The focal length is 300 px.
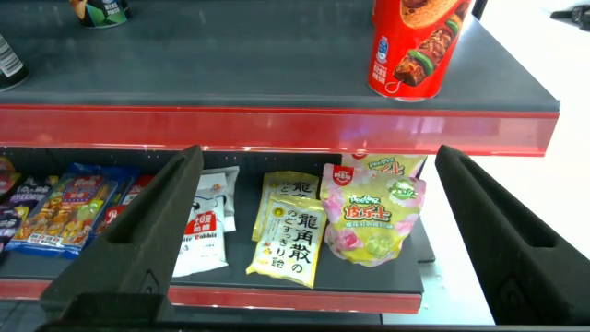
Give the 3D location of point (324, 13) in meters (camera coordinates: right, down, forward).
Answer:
(0.047, -0.216, 0.423)

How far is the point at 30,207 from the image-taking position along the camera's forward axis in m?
0.69

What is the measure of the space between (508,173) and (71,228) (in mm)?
1807

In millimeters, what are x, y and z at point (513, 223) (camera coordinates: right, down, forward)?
(64, 16, 86)

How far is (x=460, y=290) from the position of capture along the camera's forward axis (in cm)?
109.1

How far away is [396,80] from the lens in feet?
0.82

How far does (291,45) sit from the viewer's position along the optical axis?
34.5 cm

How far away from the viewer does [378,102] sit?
0.852ft

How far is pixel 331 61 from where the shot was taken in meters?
0.31

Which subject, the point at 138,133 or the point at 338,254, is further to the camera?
the point at 338,254

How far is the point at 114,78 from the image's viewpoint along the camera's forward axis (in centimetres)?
29.7

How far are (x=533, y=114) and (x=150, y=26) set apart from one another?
0.45 metres

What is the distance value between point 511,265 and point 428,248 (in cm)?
122.7

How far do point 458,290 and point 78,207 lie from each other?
47.73 inches

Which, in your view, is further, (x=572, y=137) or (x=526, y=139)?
(x=572, y=137)

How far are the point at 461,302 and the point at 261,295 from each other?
2.792 feet

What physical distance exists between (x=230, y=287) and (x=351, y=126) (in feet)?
1.46

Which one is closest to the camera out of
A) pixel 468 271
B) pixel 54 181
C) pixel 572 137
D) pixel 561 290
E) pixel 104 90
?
pixel 561 290

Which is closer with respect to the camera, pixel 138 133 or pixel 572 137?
pixel 138 133

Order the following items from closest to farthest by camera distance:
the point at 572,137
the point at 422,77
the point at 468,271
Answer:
the point at 422,77
the point at 468,271
the point at 572,137

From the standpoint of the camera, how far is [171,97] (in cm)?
26.5

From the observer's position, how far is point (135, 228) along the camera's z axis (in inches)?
3.31

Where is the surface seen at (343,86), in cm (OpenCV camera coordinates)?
(4.7, -7.3, 27.5)
